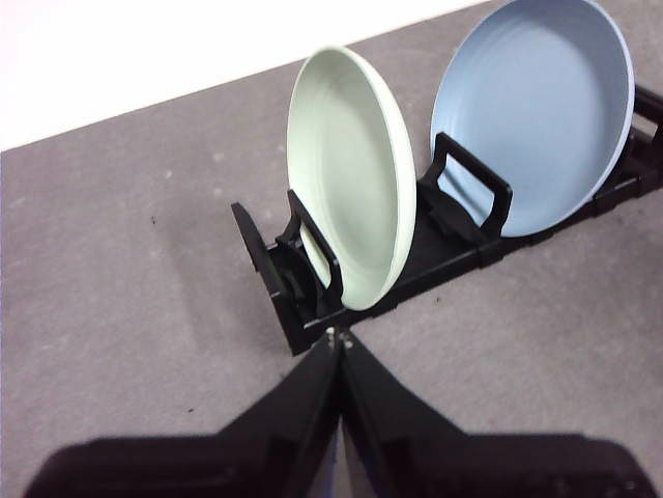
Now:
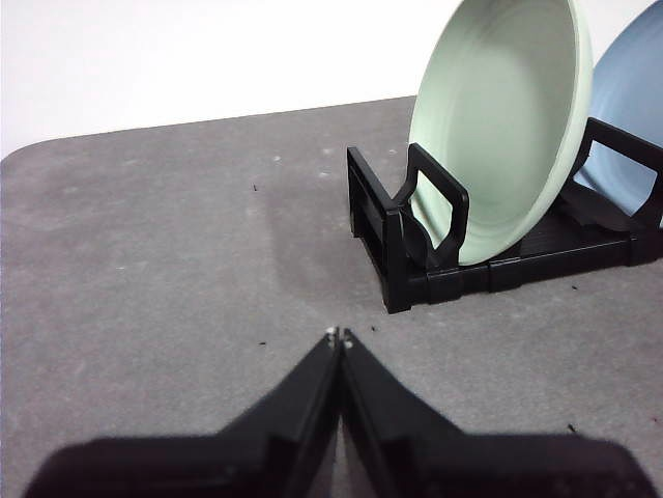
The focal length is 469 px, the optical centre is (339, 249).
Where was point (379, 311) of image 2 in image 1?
[285, 355]
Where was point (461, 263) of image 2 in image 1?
[345, 305]
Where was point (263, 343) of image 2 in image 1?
[191, 410]
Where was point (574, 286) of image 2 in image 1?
[438, 299]
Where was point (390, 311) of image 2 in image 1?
[294, 353]
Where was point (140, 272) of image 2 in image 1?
[64, 349]
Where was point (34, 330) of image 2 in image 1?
out of view
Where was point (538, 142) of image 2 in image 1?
[387, 207]
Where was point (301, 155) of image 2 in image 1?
[193, 166]
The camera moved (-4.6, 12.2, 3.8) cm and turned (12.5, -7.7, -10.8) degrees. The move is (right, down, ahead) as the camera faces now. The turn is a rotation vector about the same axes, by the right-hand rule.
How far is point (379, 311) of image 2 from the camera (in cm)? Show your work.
Same point in image 1: (285, 355)
Lens distortion: small
Without the rotation = (285, 355) rotated by (-12.5, 7.7, 10.8) degrees = (316, 461)
Parallax in y = 461 - 311 = 150 px
Pixels from centre = 461 - 249 = 212 px
Depth = (focal length × move down - pixels from centre × move ahead) / parallax = (469 × 12.2 - 212 × 3.8) / 150 = (5721.8 - 805.6) / 150 = 4916.2 / 150 = 32.8 cm
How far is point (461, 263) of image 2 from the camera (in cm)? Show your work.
Same point in image 1: (345, 305)
Lens distortion: small
Without the rotation = (345, 305) rotated by (-12.5, 7.7, 10.8) degrees = (389, 420)
Parallax in y = 420 - 263 = 157 px
Pixels from centre = 420 - 249 = 171 px
Depth = (focal length × move down - pixels from centre × move ahead) / parallax = (469 × 12.2 - 171 × 3.8) / 157 = (5721.8 - 649.8) / 157 = 5072 / 157 = 32.3 cm
